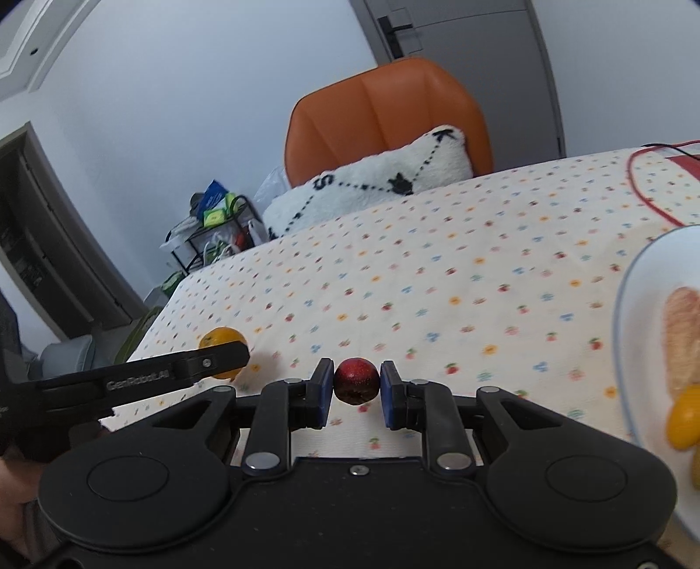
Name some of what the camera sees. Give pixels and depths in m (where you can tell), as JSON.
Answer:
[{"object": "orange", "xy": [218, 338]}, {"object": "small dark red fruit", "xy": [357, 380], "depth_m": 0.125}, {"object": "white plate", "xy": [630, 280], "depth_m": 0.128}]

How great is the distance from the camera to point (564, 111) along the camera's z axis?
1275 mm

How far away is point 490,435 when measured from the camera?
73mm

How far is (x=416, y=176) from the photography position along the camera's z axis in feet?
2.17

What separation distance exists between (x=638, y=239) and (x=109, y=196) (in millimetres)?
2860

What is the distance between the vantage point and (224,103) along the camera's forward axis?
1.51 meters

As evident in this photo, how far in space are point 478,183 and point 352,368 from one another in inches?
12.04

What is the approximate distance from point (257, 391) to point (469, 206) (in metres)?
0.27

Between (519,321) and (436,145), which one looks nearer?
(519,321)

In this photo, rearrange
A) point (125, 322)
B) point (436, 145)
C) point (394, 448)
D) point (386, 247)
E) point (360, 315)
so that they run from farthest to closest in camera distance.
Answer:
1. point (125, 322)
2. point (436, 145)
3. point (386, 247)
4. point (360, 315)
5. point (394, 448)

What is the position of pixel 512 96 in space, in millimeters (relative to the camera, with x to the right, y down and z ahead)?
(798, -1006, 1346)

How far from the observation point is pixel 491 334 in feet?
0.63

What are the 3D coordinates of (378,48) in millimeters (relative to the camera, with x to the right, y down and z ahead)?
(93, -1182, 1283)

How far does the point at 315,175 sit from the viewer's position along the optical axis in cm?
72.7

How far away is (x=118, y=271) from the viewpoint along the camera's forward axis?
218.9 cm

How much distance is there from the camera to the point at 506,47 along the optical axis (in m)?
1.18

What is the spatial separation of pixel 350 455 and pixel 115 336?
3.19 metres

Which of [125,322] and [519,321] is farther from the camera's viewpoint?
[125,322]
